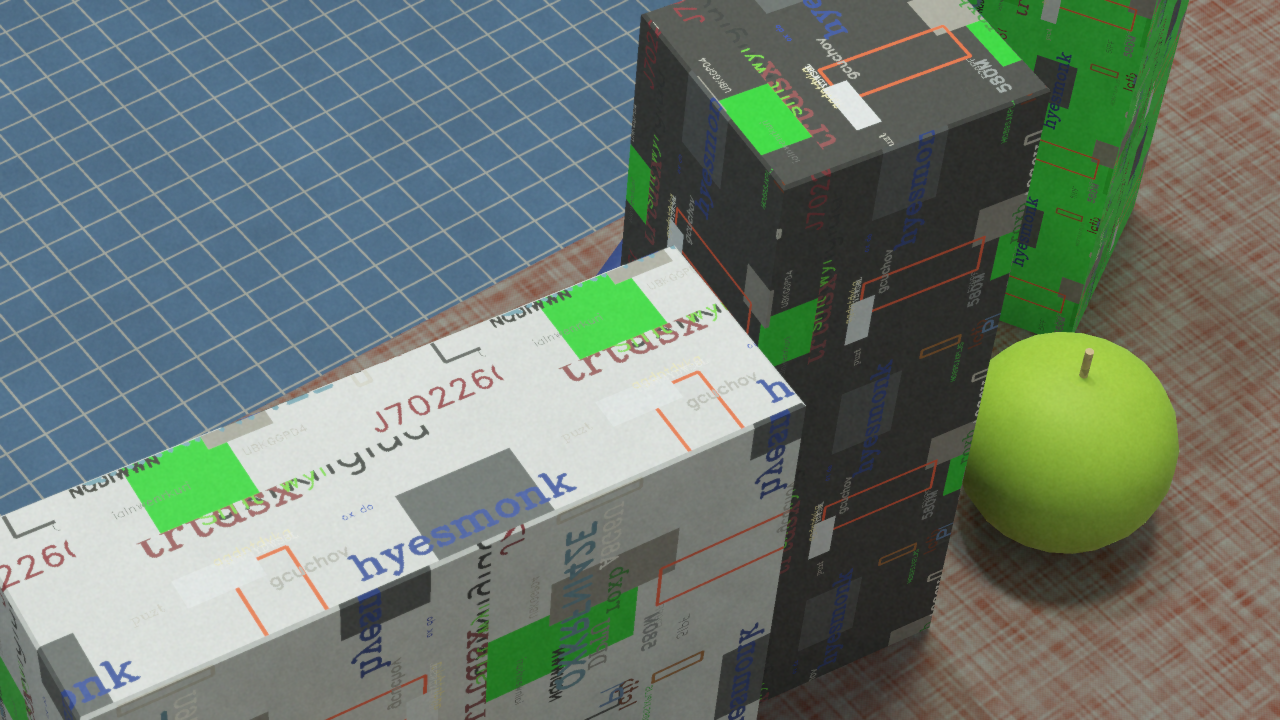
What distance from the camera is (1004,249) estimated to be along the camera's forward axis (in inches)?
28.57

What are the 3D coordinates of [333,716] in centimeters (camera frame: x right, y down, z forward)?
(-6.4, 7.4, 61.5)

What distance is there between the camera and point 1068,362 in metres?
0.839

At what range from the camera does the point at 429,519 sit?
0.604 metres

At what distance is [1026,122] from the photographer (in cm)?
69.2

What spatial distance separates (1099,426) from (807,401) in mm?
133

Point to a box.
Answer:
[845, 266]

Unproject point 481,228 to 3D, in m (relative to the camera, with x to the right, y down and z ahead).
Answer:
(-0.099, -0.083, 1.852)

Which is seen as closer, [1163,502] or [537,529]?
[537,529]

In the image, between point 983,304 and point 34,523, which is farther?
point 983,304

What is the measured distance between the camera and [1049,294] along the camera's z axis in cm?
91.0

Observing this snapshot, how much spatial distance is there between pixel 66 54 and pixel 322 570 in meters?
1.396

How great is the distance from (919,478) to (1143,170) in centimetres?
21.1

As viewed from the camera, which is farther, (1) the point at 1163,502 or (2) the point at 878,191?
(1) the point at 1163,502

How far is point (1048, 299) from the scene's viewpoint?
91.2cm

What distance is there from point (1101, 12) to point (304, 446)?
1.023 ft

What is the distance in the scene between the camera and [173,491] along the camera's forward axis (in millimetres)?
605

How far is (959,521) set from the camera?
0.874m
